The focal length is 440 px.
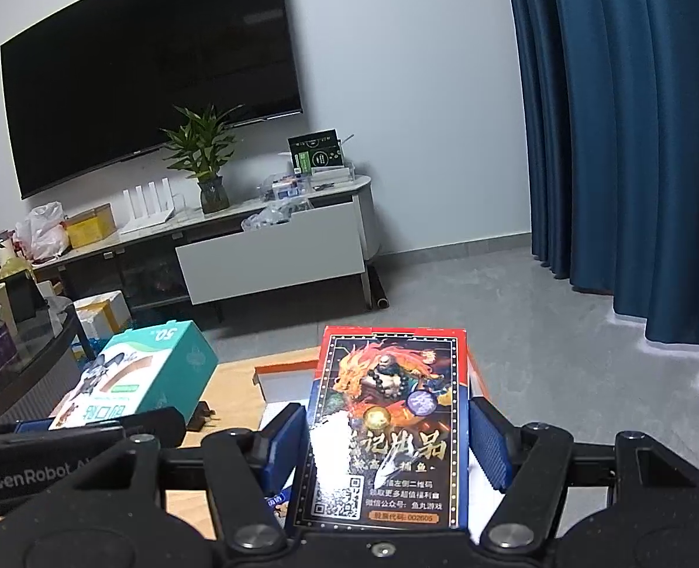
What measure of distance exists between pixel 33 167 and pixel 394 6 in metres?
1.732

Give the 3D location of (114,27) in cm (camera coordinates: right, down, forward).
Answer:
(-101.1, -108.6, 141.1)

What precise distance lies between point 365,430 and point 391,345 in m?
0.036

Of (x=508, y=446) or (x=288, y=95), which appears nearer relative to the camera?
(x=508, y=446)

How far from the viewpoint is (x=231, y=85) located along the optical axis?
1.547 m

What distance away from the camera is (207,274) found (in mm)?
1389

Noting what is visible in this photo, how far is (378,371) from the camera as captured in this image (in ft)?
0.485

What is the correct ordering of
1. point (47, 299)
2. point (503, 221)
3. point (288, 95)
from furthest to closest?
point (503, 221), point (288, 95), point (47, 299)

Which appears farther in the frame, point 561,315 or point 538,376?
point 561,315

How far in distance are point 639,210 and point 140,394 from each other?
1.292 m

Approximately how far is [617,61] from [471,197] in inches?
36.41

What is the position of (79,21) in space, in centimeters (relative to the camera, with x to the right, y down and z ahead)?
(-120.6, -115.8, 137.8)

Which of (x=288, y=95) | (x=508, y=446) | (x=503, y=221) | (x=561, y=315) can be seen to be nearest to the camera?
(x=508, y=446)

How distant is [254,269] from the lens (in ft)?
4.579

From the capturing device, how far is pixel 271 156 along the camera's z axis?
1.724 m

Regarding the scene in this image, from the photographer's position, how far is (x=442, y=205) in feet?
5.963

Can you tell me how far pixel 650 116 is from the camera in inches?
35.91

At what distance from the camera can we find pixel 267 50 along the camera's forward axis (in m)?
1.509

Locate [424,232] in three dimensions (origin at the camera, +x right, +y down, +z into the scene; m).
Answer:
(0.326, -0.225, 1.870)

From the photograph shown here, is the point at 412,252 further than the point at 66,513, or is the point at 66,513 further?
the point at 412,252

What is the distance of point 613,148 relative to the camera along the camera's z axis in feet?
3.791

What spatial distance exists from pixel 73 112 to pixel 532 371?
6.624ft

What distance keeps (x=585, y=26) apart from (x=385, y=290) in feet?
4.024
